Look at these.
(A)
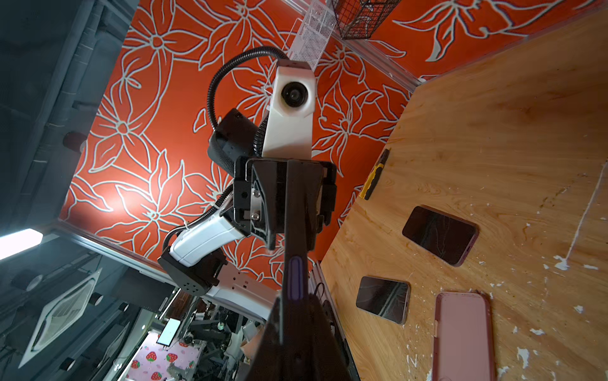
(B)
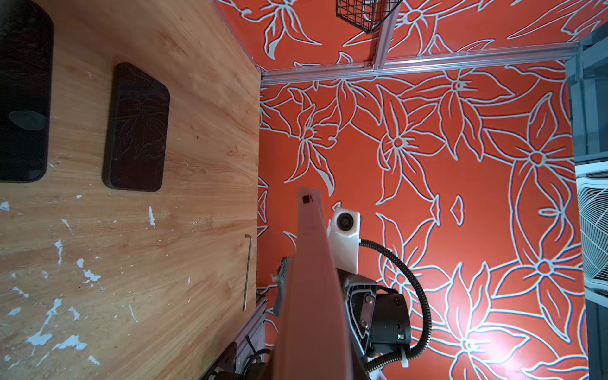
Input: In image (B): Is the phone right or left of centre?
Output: Left.
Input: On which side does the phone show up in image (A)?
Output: Right.
